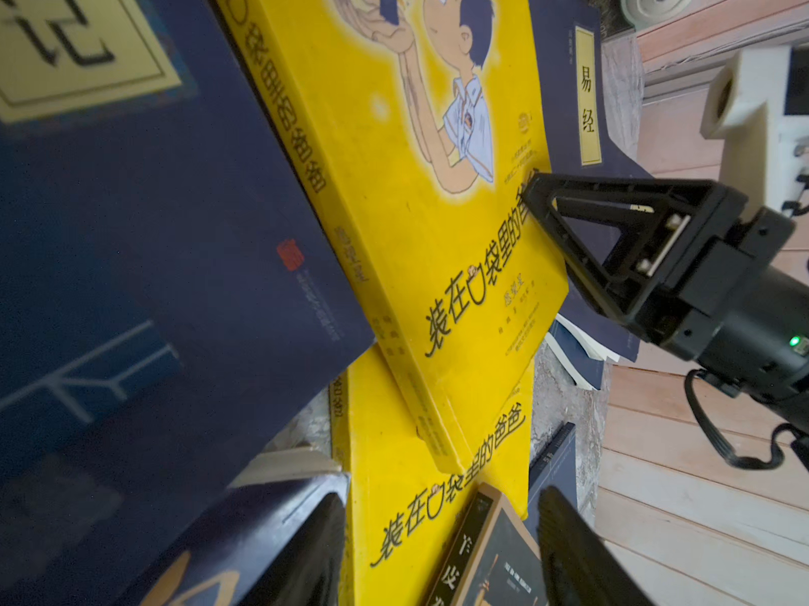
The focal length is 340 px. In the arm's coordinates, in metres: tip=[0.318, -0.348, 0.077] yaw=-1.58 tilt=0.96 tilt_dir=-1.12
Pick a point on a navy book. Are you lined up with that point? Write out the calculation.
Navy book: pixel (165, 316)
Going straight down, the gripper lands at: (339, 449)
Offset right in the picture ≈ -0.050 m
Offset up in the picture ≈ 0.051 m
Picture right, in the arm's axes = (cos(yaw), sin(yaw)) = (cos(-1.58), sin(-1.58)) = (-0.009, -1.000)
Picture up, in the arm's axes = (-sin(yaw), cos(yaw)) = (1.000, -0.009)
Move = offset right × picture right + offset up × picture up = -0.050 × (-0.009, -1.000) + 0.051 × (1.000, -0.009) = (0.051, 0.050) m
Goal = tip + move = (0.318, -0.348) + (0.051, 0.050) = (0.369, -0.298) m
Length of the move = √(0.051² + 0.050²) = 0.071 m
Lined up (within 0.02 m)? 0.071 ≥ 0.02, so no
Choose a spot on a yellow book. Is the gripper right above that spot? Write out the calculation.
Yellow book: pixel (405, 108)
Going straight down, the gripper lands at: (339, 449)
Offset right in the picture ≈ 0.012 m
Offset up in the picture ≈ 0.108 m
Picture right, in the arm's axes = (cos(yaw), sin(yaw)) = (cos(-1.58), sin(-1.58)) = (-0.009, -1.000)
Picture up, in the arm's axes = (-sin(yaw), cos(yaw)) = (1.000, -0.009)
Move = offset right × picture right + offset up × picture up = 0.012 × (-0.009, -1.000) + 0.108 × (1.000, -0.009) = (0.108, -0.013) m
Goal = tip + move = (0.318, -0.348) + (0.108, -0.013) = (0.426, -0.361) m
Length of the move = √(0.108² + (-0.013)²) = 0.109 m
Lined up (within 0.02 m)? 0.109 ≥ 0.02, so no
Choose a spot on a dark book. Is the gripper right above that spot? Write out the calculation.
Dark book: pixel (553, 468)
Going straight down, the gripper lands at: (339, 449)
Offset right in the picture ≈ 0.223 m
Offset up in the picture ≈ -0.105 m
Picture right, in the arm's axes = (cos(yaw), sin(yaw)) = (cos(-1.58), sin(-1.58)) = (-0.009, -1.000)
Picture up, in the arm's axes = (-sin(yaw), cos(yaw)) = (1.000, -0.009)
Move = offset right × picture right + offset up × picture up = 0.223 × (-0.009, -1.000) + (-0.105) × (1.000, -0.009) = (-0.107, -0.222) m
Goal = tip + move = (0.318, -0.348) + (-0.107, -0.222) = (0.211, -0.570) m
Length of the move = √((-0.107)² + (-0.222)²) = 0.246 m
Lined up (within 0.02 m)? 0.246 ≥ 0.02, so no
